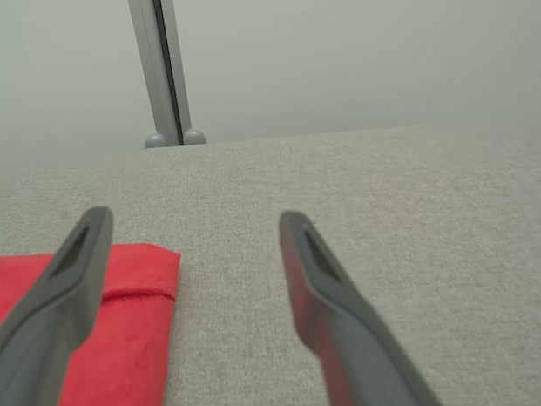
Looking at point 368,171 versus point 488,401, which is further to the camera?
point 368,171

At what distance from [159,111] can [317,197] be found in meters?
0.456

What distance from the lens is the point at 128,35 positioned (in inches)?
25.02

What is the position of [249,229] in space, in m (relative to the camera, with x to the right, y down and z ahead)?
(-0.016, 0.019, 0.316)

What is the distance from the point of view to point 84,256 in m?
0.084

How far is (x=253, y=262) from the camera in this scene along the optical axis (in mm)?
288

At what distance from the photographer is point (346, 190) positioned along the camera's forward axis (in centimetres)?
36.0

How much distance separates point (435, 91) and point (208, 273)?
584mm

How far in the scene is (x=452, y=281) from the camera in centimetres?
27.8

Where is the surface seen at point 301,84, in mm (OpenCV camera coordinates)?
(48, -192, 705)

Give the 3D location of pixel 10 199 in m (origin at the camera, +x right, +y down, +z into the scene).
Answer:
(-0.242, -0.003, 0.365)

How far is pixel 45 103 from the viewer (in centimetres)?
68.5

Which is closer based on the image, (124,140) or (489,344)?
(489,344)

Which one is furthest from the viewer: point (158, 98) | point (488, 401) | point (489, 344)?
point (158, 98)

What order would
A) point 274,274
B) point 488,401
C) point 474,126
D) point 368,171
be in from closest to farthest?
point 488,401
point 274,274
point 368,171
point 474,126

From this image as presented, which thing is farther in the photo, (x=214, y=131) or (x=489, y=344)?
(x=214, y=131)

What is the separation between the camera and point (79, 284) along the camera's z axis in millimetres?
78

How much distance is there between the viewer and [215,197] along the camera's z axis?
0.354 metres

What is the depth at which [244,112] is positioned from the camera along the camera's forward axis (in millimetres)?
729

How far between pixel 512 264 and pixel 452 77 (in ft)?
1.643

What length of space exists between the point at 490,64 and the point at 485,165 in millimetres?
396

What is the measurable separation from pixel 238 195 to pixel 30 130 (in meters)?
0.553

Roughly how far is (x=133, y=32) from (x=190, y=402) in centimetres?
58.5
